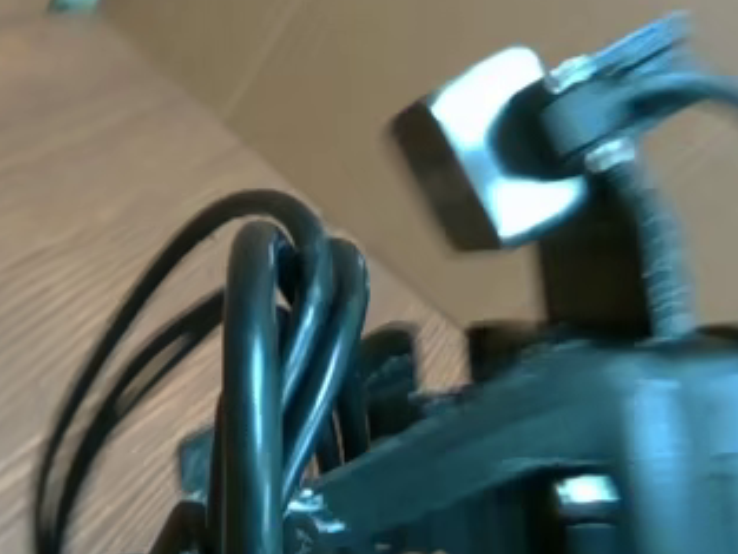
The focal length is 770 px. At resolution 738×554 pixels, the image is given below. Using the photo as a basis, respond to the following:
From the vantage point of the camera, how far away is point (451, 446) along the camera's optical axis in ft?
0.39

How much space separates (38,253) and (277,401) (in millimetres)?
564

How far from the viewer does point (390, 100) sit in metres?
0.80

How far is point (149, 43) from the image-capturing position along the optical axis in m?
0.87

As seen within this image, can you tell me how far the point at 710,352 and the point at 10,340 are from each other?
501mm

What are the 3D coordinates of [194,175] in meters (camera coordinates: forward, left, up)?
(0.783, 0.183, 0.106)

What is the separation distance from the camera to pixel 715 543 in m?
0.13

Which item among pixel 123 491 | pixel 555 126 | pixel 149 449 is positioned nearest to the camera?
pixel 555 126

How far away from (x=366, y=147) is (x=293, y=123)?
0.09 meters

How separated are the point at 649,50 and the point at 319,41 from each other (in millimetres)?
664

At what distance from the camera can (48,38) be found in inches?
31.05

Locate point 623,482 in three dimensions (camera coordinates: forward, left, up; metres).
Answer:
(0.125, -0.039, -0.032)

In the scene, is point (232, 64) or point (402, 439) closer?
point (402, 439)

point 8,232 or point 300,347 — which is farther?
point 8,232

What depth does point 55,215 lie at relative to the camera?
24.74 inches

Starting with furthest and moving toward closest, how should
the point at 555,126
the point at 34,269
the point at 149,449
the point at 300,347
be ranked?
1. the point at 34,269
2. the point at 149,449
3. the point at 555,126
4. the point at 300,347

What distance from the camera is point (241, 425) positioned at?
8.6 centimetres

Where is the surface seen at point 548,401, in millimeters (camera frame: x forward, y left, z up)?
(126, -28, -20)

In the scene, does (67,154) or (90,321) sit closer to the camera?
(90,321)

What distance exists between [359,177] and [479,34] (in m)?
0.20

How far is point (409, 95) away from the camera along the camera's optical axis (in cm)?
78.9

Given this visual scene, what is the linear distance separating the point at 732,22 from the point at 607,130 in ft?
1.93

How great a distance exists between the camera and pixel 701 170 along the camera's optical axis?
0.73m
